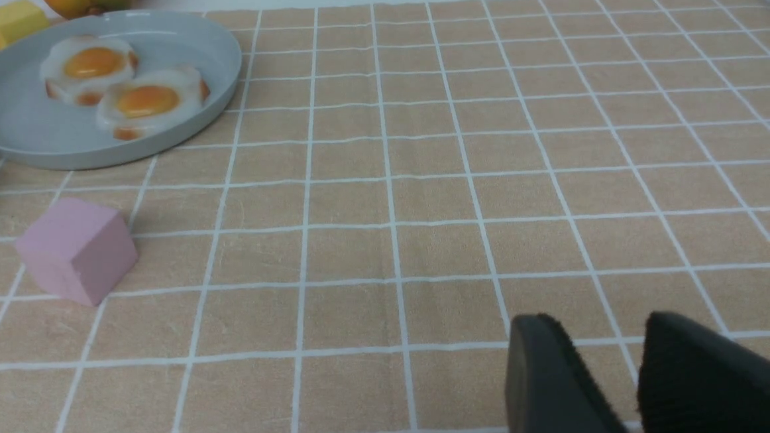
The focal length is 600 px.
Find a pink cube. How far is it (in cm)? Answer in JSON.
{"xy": [76, 250], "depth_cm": 27.2}
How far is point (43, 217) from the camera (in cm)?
29.0
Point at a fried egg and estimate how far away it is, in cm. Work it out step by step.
Location: (91, 63)
Edge pixels: (41, 64), (133, 76)
Span in pixels = √((133 − 41)² + (76 − 64)²) = 93 px
True span ≈ 7.2 cm
Depth = focal length × true span / span in pixels = 600 × 7.2 / 93 = 46.5 cm
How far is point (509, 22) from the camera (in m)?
0.499
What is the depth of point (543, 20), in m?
0.500
